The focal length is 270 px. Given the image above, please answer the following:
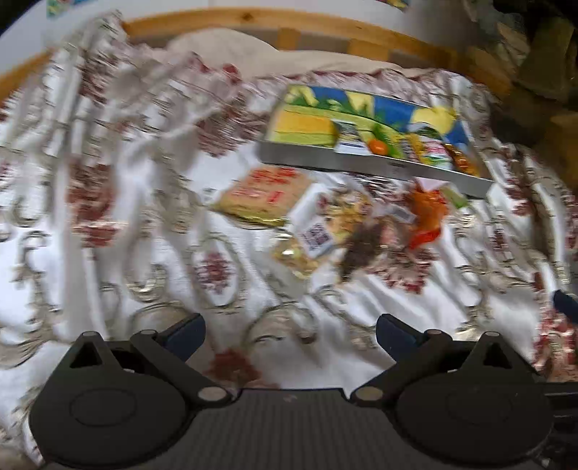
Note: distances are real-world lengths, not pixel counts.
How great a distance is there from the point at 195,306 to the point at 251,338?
2.04 inches

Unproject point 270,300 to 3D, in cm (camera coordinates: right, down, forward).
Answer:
(-1.8, 4.3, 22.8)

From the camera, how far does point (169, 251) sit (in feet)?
0.709

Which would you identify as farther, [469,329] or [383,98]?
[383,98]

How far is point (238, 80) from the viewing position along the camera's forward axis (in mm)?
505

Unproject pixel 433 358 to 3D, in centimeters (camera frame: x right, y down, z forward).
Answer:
(4.6, 3.5, 7.3)

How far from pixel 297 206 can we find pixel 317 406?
243 millimetres

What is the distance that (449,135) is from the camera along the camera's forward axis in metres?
0.427

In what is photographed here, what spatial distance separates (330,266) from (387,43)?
683 mm

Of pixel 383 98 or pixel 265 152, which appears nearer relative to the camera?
pixel 265 152

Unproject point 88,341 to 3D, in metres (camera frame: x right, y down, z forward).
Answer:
(-0.073, 0.032, 0.072)

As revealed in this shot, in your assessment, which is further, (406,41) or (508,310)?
(406,41)

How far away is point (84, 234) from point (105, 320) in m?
0.098

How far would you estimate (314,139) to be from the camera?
397mm

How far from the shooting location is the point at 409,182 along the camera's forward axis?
336 mm

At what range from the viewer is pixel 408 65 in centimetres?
58.4

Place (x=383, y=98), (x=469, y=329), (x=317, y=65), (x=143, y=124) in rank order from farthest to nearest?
(x=317, y=65)
(x=383, y=98)
(x=143, y=124)
(x=469, y=329)

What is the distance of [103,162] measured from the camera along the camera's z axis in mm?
287

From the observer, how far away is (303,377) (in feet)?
0.615

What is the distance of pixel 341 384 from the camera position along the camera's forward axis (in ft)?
0.609

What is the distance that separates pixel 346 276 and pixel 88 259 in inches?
9.76

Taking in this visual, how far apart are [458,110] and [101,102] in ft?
2.389

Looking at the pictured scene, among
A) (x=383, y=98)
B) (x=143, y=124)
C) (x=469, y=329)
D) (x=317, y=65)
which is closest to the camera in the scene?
(x=469, y=329)
